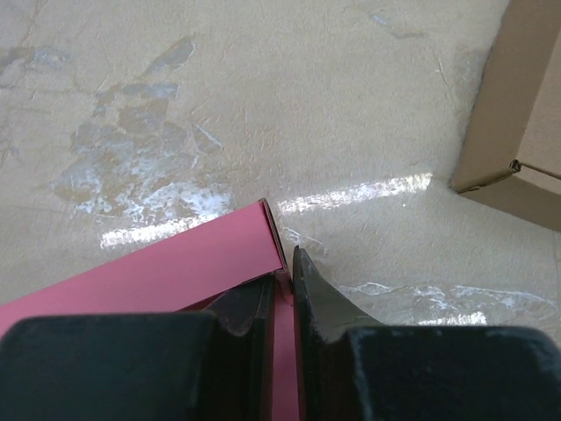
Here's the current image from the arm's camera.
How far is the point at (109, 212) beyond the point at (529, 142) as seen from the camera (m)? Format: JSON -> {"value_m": 0.062}
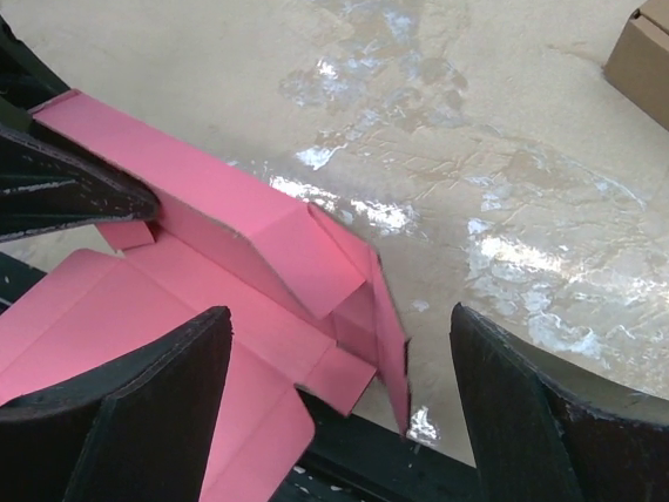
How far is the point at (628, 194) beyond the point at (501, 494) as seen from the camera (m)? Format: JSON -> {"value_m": 0.137}
